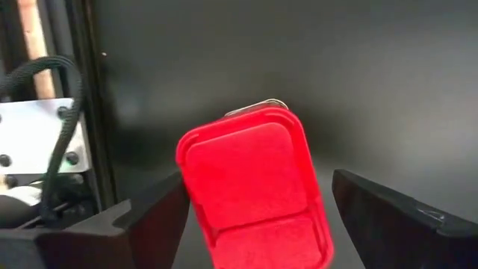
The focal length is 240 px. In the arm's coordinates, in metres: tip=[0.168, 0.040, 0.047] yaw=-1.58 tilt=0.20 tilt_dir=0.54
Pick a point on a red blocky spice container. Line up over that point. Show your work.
Red blocky spice container: pixel (244, 161)
Where the gripper would land: (263, 178)
Error right in the picture ≈ -0.006 m
Error up in the picture ≈ 0.015 m
Picture right, in the arm's axes = (cos(yaw), sin(yaw)) = (cos(-1.58), sin(-1.58)) = (-0.009, -1.000)
Picture up, in the arm's axes = (-sin(yaw), cos(yaw)) = (1.000, -0.009)
Move = error right · picture right + error up · picture up = -0.006 · (-0.009, -1.000) + 0.015 · (1.000, -0.009) = (0.015, 0.006) m
Target = tip + move = (0.168, 0.040) + (0.015, 0.006) = (0.183, 0.046) m
Length of the move = √(0.015² + 0.006²) = 0.016 m
Lined up to begin with (within 0.02 m)? 0.016 < 0.02, so yes
